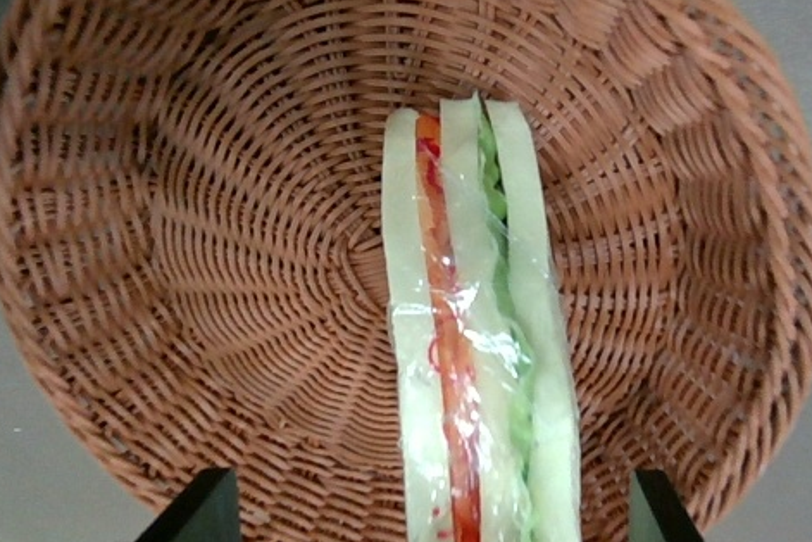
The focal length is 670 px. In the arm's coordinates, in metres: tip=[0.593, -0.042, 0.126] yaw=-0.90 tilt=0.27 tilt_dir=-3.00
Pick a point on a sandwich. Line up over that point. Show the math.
Sandwich: at (476, 378)
Going straight down, the gripper lands at: (453, 431)
Offset right in the picture ≈ 0.005 m
Offset up in the picture ≈ 0.011 m
Picture right, in the arm's axes = (cos(yaw), sin(yaw)) = (cos(-0.90), sin(-0.90)) = (0.622, -0.783)
Picture up, in the arm's axes = (-sin(yaw), cos(yaw)) = (0.783, 0.622)
Move = offset right × picture right + offset up × picture up = 0.005 × (0.622, -0.783) + 0.011 × (0.783, 0.622) = (0.012, 0.003) m
Goal = tip + move = (0.593, -0.042) + (0.012, 0.003) = (0.605, -0.039) m
Distance to move = √(0.012² + 0.003²) = 0.012 m
Lined up to begin with (within 0.02 m)? 0.012 < 0.02, so yes
